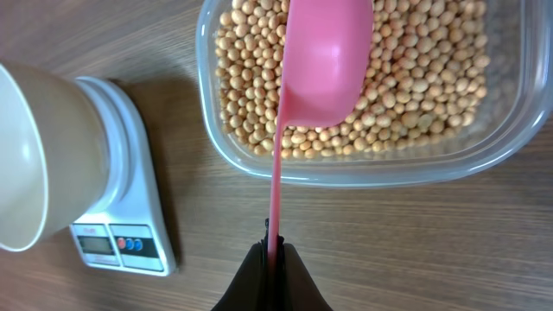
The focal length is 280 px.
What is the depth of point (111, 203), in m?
0.280
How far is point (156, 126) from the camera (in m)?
0.286
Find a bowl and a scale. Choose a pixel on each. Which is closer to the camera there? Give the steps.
Bowl: at (54, 167), depth ≈ 20.3 cm
Scale: at (119, 232), depth ≈ 30.5 cm
Depths: 20.3 < 30.5
Closer: bowl
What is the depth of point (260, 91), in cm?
20.7
